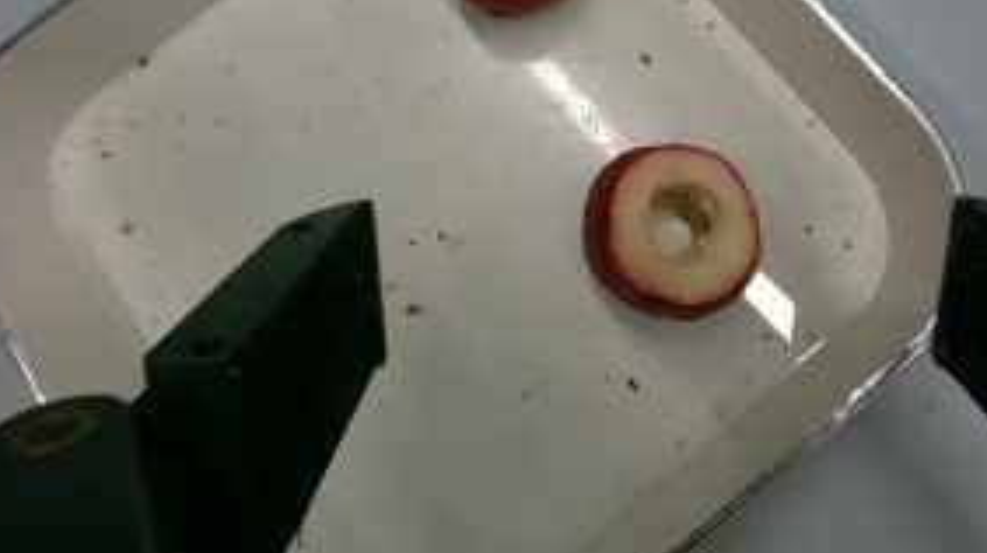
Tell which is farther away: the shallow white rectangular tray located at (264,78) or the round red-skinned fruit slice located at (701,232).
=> the shallow white rectangular tray
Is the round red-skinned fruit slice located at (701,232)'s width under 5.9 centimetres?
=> yes
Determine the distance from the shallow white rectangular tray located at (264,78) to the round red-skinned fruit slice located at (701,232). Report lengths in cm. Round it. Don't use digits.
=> ten centimetres
